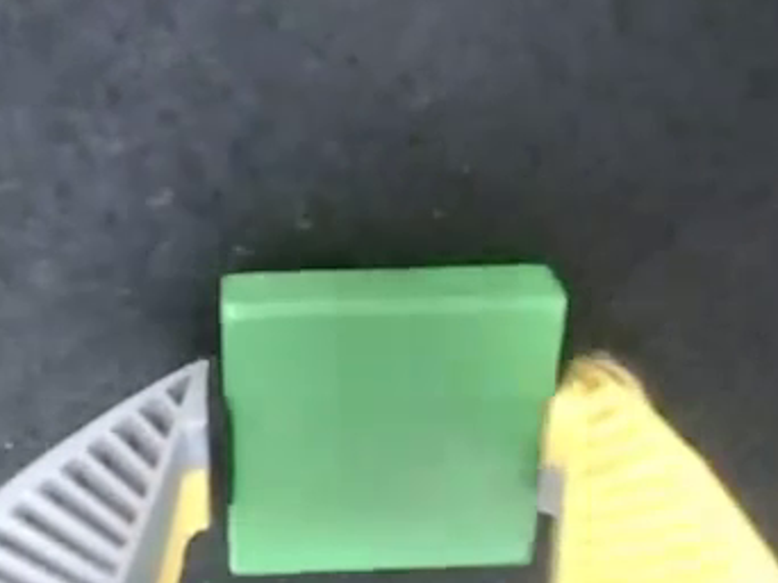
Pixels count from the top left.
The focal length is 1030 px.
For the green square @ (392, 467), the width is 33 millimeters.
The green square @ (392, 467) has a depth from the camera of 112 millimeters.
